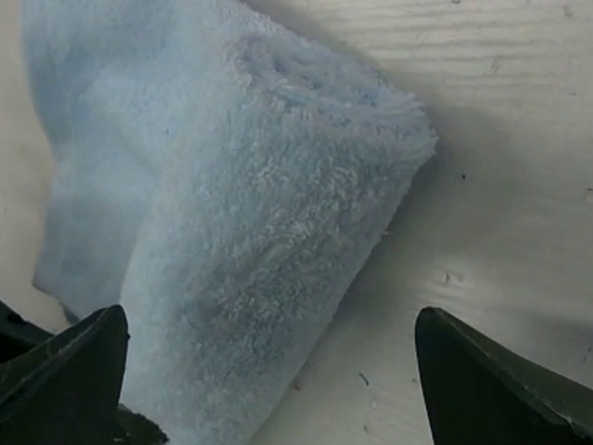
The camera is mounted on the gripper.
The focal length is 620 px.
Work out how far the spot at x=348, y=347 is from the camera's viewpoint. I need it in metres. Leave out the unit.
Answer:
0.214
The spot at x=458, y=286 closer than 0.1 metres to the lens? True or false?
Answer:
false
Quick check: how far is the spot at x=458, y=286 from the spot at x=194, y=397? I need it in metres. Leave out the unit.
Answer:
0.088
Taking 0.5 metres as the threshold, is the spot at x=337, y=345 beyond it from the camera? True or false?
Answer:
false
